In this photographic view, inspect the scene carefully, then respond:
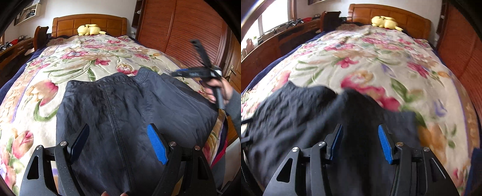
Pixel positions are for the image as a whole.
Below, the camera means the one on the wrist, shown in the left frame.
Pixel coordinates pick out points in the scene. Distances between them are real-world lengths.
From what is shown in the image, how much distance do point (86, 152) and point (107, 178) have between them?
0.046m

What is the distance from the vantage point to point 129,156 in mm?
113

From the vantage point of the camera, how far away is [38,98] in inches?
8.33

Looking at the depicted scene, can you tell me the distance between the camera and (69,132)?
0.383 feet

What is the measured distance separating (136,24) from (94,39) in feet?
3.114

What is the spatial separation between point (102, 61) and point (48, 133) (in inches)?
16.87

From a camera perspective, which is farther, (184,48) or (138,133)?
(184,48)

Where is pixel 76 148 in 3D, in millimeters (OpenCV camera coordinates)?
(-37, 41, 69)

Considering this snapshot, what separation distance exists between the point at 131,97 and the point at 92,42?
1.058 m

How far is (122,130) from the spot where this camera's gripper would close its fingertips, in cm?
2.2

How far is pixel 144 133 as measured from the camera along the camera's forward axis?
0.148 meters

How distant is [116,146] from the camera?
124 mm

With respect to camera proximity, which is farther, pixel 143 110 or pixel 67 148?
pixel 143 110

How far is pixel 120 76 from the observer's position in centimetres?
30.8

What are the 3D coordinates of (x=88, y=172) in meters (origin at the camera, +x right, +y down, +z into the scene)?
(-0.037, 0.086, 0.086)

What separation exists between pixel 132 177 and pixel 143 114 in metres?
0.125

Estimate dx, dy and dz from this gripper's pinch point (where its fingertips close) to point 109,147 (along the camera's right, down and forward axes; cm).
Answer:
(-1.2, 2.9, -0.8)

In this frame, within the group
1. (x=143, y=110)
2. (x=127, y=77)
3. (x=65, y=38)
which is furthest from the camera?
(x=65, y=38)

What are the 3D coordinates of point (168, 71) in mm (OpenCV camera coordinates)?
(333, -208, 531)

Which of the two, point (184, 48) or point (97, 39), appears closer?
point (184, 48)

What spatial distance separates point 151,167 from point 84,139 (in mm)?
95

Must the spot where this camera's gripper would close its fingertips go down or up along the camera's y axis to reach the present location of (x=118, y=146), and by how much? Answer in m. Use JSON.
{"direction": "down", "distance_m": 0.029}

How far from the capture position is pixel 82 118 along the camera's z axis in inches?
5.63

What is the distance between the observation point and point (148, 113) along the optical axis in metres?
0.189

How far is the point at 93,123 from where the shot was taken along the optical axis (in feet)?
0.476

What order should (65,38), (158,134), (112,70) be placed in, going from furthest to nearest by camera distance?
(65,38)
(112,70)
(158,134)

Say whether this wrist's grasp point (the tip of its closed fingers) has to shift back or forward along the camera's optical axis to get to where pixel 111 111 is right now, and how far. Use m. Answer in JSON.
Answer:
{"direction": "forward", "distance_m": 0.044}
